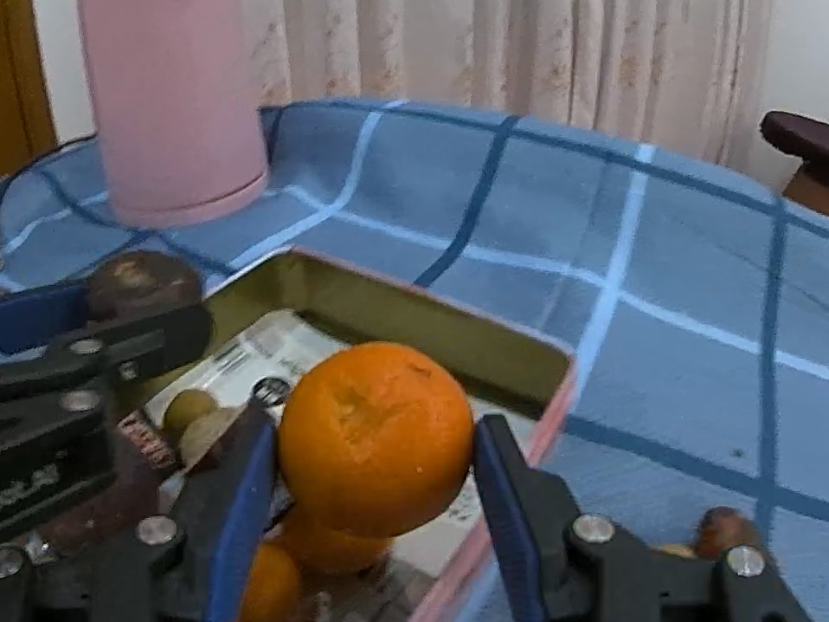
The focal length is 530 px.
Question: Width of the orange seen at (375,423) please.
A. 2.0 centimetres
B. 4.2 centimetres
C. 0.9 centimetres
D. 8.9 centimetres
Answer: B

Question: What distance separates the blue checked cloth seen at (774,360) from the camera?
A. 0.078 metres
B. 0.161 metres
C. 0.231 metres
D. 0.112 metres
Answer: C

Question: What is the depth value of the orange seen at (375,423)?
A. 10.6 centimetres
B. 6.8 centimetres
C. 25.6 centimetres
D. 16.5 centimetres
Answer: A

